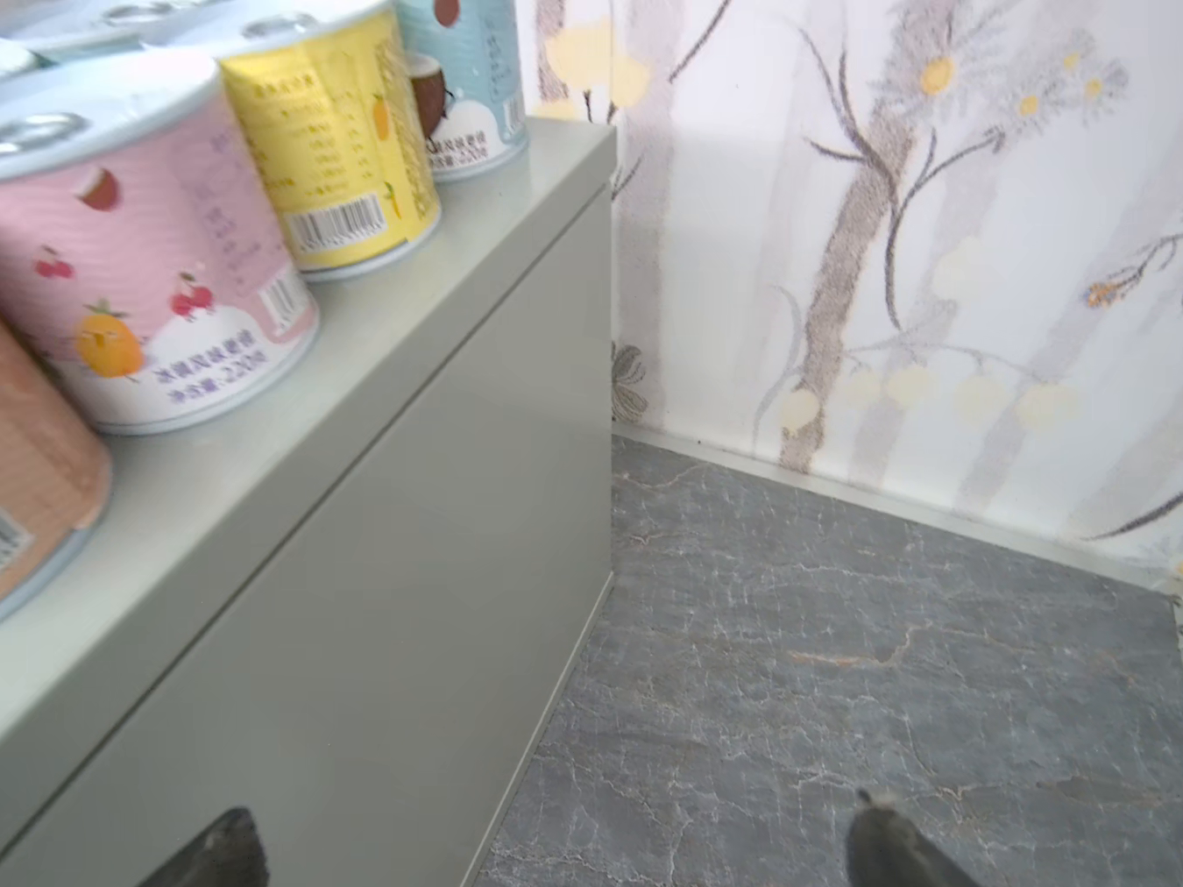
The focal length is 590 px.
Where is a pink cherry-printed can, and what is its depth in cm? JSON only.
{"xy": [84, 184], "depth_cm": 11.9}
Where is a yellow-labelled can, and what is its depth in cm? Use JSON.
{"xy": [312, 67], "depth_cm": 16.2}
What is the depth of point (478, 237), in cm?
21.3
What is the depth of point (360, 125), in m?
0.18
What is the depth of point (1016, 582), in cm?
51.1
